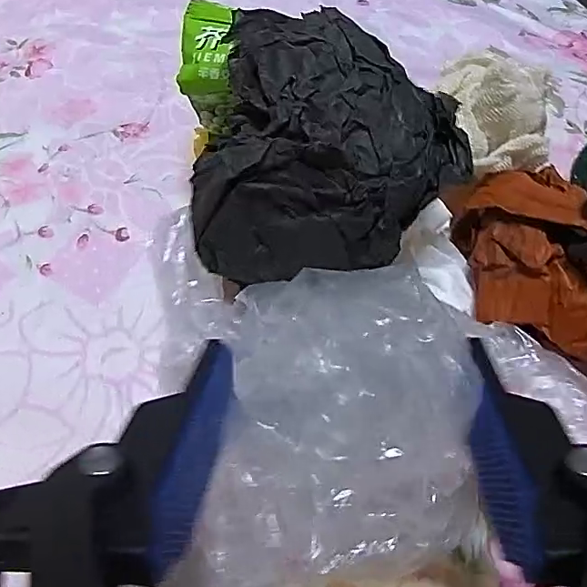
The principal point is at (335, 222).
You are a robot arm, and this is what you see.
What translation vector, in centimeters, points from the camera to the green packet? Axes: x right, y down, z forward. -4.3, -6.3, 17.0
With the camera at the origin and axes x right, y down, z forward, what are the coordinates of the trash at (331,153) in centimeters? -0.1, -1.4, 12.0
